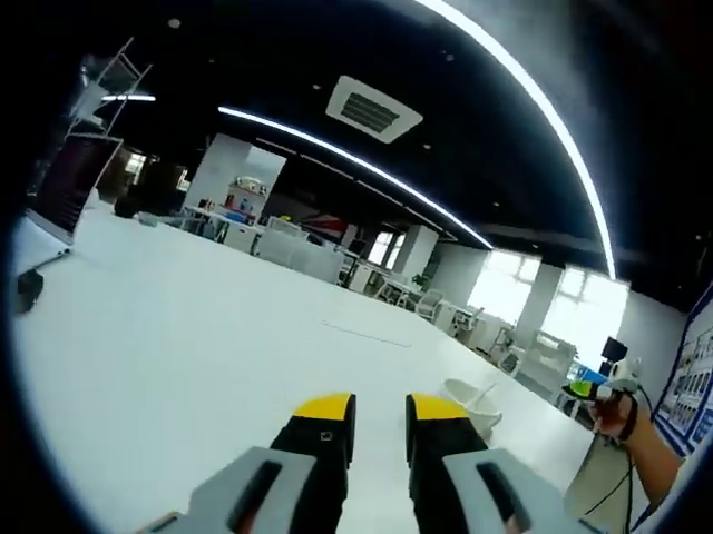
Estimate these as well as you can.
<question>When you look at this photo, can you tell me which of the two, the white cup @ 472,402 or the white tabletop @ 189,345, is positioned farther away from the camera that took it?</question>
<answer>white cup</answer>
<question>Any idea how far the white cup @ 472,402 is from the surface at 460,239? Use feet.</question>
<answer>21.0</answer>
<question>the camera and the surface at 460,239 more than 8 feet apart? Answer yes or no.</question>
<answer>Yes</answer>
